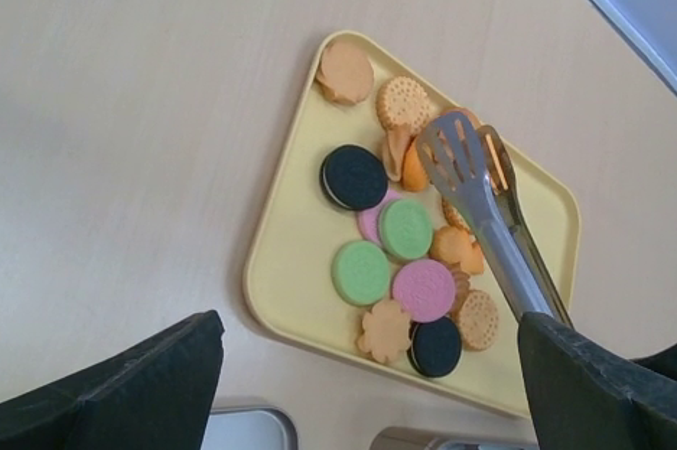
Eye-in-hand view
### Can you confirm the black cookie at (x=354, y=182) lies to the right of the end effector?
no

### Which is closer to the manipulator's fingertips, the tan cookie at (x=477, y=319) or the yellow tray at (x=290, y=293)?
yellow tray

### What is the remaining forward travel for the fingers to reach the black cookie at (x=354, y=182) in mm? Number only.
199

